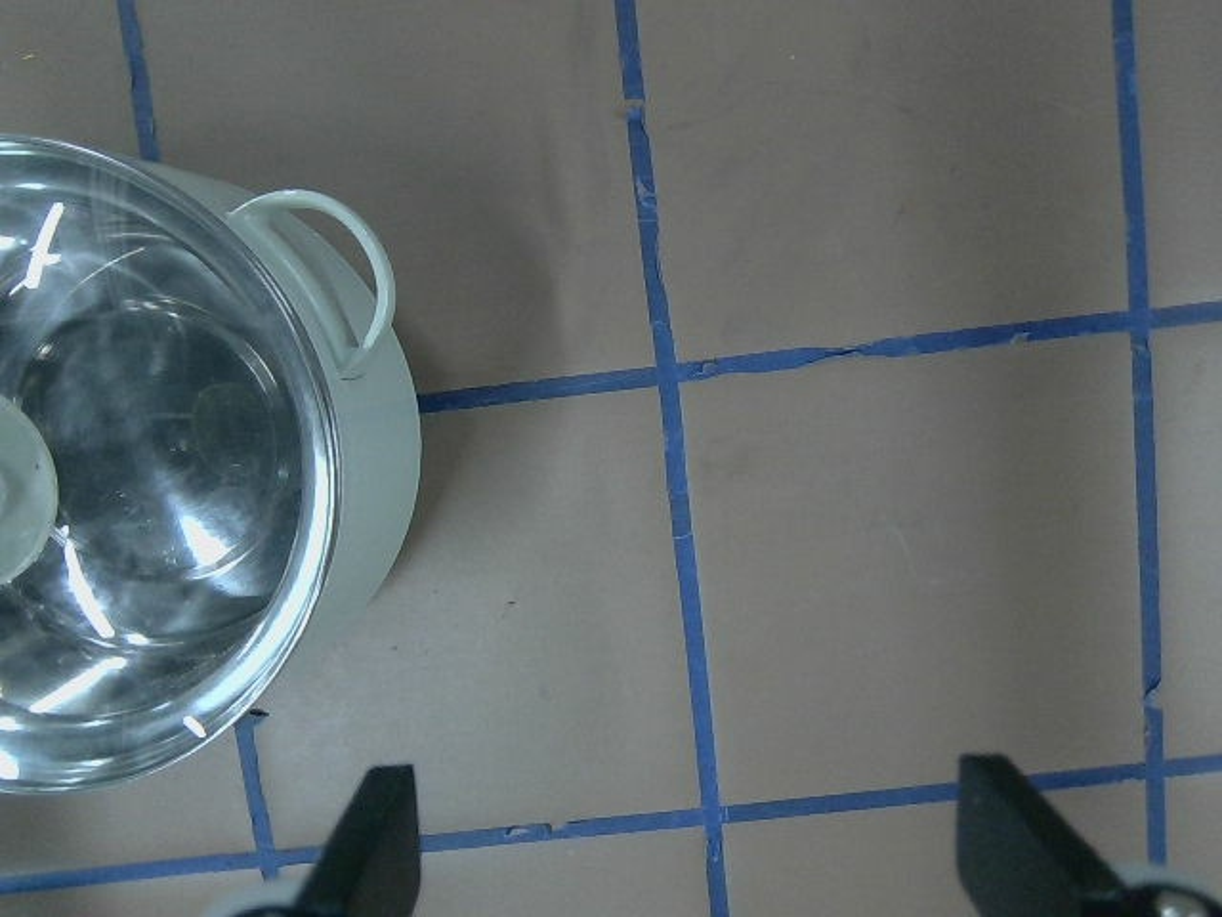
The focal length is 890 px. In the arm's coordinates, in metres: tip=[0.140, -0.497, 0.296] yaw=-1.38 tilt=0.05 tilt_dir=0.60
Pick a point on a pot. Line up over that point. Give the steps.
Pot: at (210, 421)
Going straight down, the gripper lands at: (653, 535)
Gap right in the picture: about -0.208 m
Gap up in the picture: about 0.064 m
Picture right, in the arm's axes = (cos(yaw), sin(yaw)) = (cos(-1.38), sin(-1.38)) = (0.190, -0.982)
Picture up, in the arm's axes = (-sin(yaw), cos(yaw)) = (0.982, 0.190)
Move = gap right * picture right + gap up * picture up = -0.208 * (0.190, -0.982) + 0.064 * (0.982, 0.190) = (0.023, 0.216) m
New position = tip + move = (0.140, -0.497) + (0.023, 0.216) = (0.163, -0.281) m
Length of the move = sqrt(0.023^2 + 0.216^2) = 0.217 m
Lined up before moving (within 0.02 m)? 0.217 >= 0.02, so no
